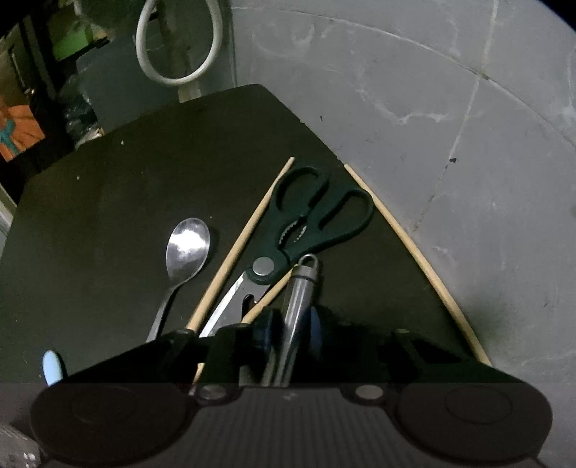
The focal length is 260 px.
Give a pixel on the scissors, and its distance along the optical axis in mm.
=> (310,223), 206 mm
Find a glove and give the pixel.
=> Glove not visible
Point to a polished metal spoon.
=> (187,248)
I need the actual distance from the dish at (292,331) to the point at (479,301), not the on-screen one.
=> No dish in view
